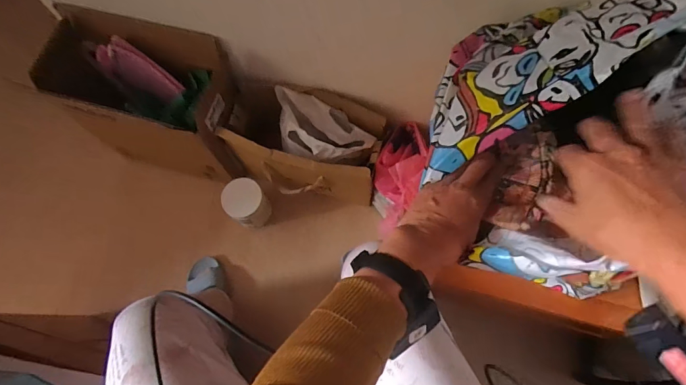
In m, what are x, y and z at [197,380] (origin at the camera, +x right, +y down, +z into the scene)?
(-0.164, 0.212, 0.433)

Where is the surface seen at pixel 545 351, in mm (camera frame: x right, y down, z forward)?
(468, 367, 868)

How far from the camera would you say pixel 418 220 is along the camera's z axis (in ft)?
1.293

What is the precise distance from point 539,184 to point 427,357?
0.759 ft

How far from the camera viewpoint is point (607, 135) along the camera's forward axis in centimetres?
31.7

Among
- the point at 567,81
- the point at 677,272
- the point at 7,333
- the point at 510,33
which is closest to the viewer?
the point at 677,272

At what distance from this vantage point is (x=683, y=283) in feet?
0.776

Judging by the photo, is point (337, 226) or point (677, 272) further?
point (337, 226)

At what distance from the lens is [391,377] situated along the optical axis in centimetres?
43.0

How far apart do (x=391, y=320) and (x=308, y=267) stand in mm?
744

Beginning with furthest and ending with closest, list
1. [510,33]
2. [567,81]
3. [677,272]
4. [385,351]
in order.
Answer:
[510,33] > [567,81] > [385,351] > [677,272]

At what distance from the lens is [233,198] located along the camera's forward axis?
92.1 centimetres

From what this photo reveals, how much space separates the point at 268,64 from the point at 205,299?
531 millimetres

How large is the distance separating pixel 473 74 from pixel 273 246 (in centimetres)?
76.2

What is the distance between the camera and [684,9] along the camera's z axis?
317 millimetres

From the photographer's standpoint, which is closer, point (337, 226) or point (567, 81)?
point (567, 81)

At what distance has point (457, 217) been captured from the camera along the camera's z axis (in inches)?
15.67

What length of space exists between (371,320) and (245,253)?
786mm

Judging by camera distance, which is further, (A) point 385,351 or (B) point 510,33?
(B) point 510,33

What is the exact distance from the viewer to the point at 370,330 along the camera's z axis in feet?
0.958

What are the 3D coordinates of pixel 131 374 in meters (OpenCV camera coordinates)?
(-0.236, 0.203, 0.430)

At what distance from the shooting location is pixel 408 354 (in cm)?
43.4

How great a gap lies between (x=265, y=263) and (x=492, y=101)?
784 millimetres
